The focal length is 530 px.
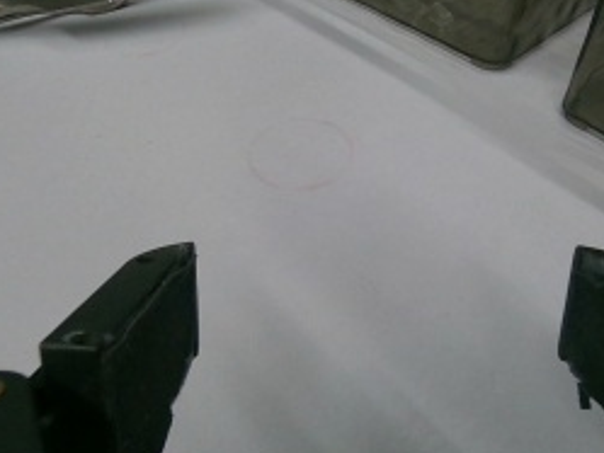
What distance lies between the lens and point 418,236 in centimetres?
17.1

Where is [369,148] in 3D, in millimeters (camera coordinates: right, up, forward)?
(26, 29, 199)

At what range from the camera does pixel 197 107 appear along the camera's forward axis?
0.22 m

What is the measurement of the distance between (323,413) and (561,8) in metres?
0.20

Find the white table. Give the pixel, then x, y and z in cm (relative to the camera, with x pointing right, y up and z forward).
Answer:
(360, 245), at (1.9, -0.6, 17.0)

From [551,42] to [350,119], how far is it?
0.348ft

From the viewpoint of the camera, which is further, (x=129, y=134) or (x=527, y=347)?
(x=129, y=134)

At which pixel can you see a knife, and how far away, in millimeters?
(44, 1), 262 millimeters

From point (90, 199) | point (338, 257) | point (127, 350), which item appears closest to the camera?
point (127, 350)

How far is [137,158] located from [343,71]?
0.313 feet

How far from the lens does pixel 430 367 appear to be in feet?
0.46

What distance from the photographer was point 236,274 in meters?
0.17

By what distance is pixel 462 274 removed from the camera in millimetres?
159

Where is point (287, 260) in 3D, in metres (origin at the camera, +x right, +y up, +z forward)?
(-0.004, -0.011, 0.169)

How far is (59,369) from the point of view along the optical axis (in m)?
0.07

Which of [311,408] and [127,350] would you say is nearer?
[127,350]

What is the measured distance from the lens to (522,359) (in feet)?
0.46

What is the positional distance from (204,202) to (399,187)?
6.9 centimetres

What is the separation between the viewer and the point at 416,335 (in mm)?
148
